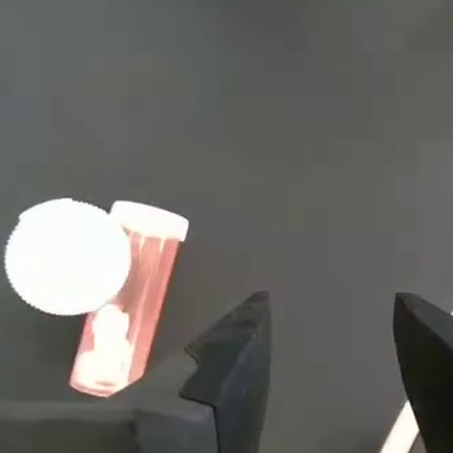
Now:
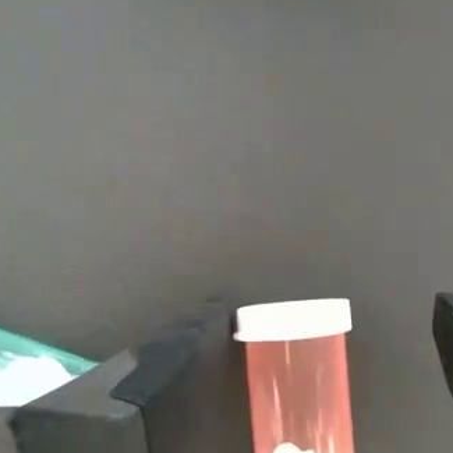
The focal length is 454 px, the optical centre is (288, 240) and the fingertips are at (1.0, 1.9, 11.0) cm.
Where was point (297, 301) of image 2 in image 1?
[155, 208]
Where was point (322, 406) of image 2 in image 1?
[148, 284]
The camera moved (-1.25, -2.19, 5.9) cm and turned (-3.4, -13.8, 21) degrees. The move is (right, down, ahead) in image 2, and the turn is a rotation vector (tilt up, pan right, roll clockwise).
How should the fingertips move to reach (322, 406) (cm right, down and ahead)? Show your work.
In image 1: (148, 284)
Lens distortion: small
With the camera's turn undone = (148, 284) rotated by (3.4, 13.8, -21) degrees = (279, 282)
Shift in y = 282 - 406 = -124 px
Pixels from centre = 282 - 240 = 42 px
Depth = (focal length * move down - pixels from centre * move ahead) / shift = (454 * (-2.19) - 42 * 5.9) / (-124) = (-994.26 - 247.8) / (-124) = -1242.06 / (-124) = 10.0 cm
Right of the camera = (x - centre x) * depth / focal length = (322 - 288) * 10.0 / 454 = 0.7 cm
Down from the camera = (y - centre y) * depth / focal length = (406 - 240) * 10.0 / 454 = 3.7 cm
From the fingertips = (right, down, depth) - fingertips = (0.7, 3.7, 10.0) - (1.0, 1.9, 11.0) = (-0.3, 1.8, -1.0) cm
Between the fingers? maybe
